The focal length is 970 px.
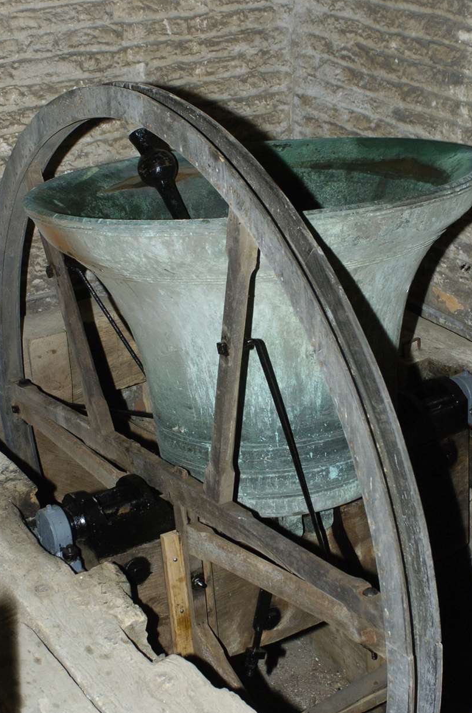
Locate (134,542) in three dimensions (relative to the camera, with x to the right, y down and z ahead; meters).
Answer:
(-0.26, 0.47, 2.45)

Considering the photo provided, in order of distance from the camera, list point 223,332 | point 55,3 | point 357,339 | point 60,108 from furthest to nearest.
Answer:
point 55,3, point 60,108, point 223,332, point 357,339

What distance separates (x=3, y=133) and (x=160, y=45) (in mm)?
644

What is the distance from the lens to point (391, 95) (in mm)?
3377

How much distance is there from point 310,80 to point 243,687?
2.31 meters

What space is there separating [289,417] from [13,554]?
759 millimetres

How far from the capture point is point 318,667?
11.7 feet

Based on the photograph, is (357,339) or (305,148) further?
(305,148)

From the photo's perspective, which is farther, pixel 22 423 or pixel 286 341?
pixel 22 423

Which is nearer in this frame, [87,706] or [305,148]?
[87,706]

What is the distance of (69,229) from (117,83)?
1.15 feet

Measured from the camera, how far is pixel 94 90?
87.4 inches

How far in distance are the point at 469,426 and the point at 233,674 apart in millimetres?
1148

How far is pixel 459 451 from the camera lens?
3.06 m

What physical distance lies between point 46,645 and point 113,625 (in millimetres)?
146

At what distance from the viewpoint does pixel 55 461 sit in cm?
350

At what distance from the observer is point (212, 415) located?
235 centimetres

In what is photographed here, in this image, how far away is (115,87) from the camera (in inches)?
83.7

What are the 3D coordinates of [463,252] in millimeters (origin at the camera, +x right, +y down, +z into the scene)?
(773, -354, 3301)

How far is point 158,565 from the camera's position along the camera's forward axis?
2572 millimetres

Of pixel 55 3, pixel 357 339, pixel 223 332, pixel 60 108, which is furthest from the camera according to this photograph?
pixel 55 3

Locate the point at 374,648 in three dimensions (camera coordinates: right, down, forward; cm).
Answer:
(27, 58, 191)

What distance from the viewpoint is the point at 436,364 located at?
3.24 m
